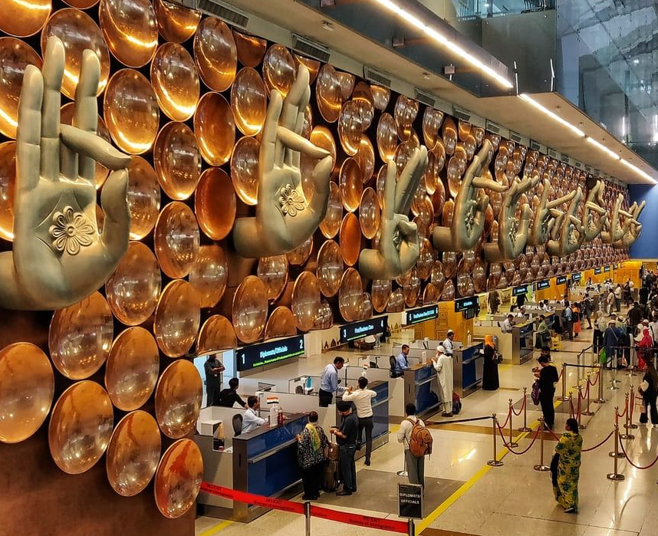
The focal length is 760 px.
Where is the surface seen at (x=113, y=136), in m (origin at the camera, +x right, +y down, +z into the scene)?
(-1.67, -1.02, 5.85)

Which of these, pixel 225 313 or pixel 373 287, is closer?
pixel 225 313

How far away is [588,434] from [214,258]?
915 cm

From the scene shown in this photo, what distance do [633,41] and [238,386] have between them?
1409 cm

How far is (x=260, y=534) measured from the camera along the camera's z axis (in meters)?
8.34

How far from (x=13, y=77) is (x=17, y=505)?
2.95 metres

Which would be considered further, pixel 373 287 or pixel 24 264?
pixel 373 287

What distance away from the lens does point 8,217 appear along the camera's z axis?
4.96m

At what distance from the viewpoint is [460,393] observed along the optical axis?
16.8 metres

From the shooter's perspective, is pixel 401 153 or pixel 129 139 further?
pixel 401 153

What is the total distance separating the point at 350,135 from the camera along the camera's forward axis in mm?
8964

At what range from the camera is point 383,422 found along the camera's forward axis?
13219 millimetres

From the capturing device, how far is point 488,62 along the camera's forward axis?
29.9 ft

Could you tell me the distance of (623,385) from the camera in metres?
18.2

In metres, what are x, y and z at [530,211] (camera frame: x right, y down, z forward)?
(3.37, -0.95, 12.81)

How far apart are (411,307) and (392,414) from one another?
4.92 meters

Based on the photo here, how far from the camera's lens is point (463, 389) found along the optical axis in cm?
1715

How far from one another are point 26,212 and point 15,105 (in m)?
1.03

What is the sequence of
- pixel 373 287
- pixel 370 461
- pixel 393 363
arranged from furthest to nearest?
1. pixel 393 363
2. pixel 370 461
3. pixel 373 287

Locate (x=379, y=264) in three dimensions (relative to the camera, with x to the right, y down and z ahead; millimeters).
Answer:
(598, -44, 8946)

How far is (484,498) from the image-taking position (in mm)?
9722

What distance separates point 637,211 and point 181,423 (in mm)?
19590

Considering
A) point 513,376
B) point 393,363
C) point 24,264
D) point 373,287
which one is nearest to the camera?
point 24,264
